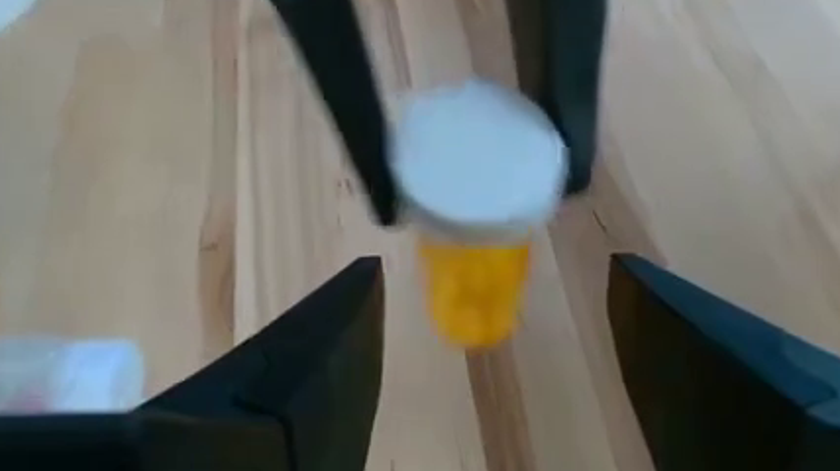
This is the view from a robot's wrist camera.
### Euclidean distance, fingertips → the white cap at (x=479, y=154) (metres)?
About 0.025 metres

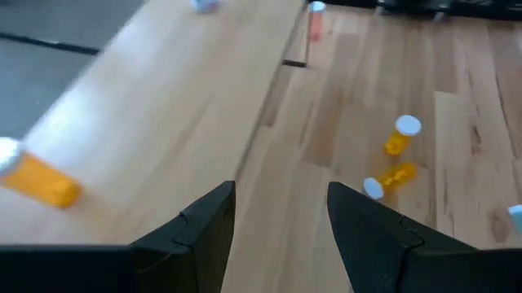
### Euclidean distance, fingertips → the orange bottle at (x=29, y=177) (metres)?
About 0.164 metres

